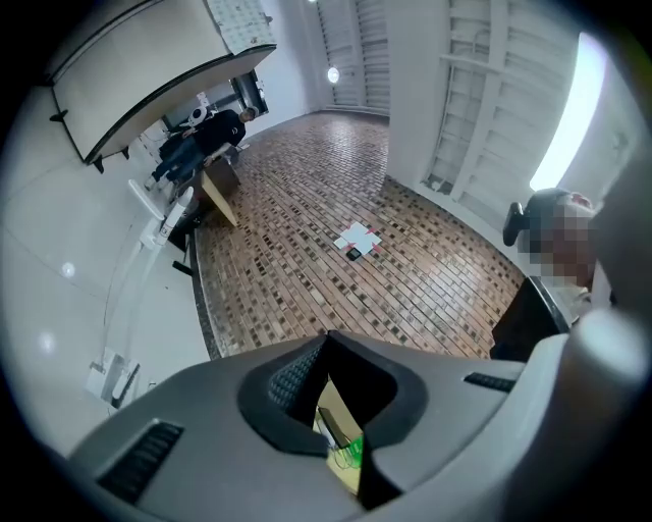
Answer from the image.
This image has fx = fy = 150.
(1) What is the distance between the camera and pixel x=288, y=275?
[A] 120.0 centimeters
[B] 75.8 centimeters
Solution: [A] 120.0 centimeters
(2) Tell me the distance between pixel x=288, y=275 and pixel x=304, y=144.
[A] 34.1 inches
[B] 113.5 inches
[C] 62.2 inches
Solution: [B] 113.5 inches
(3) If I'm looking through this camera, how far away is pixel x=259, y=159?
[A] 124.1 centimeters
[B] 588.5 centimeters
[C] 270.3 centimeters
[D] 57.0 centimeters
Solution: [C] 270.3 centimeters
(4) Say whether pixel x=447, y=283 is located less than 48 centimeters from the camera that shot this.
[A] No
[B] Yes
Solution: [A] No
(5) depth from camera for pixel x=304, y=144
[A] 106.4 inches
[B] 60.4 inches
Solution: [A] 106.4 inches
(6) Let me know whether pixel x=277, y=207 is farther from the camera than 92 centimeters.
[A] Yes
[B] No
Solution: [A] Yes
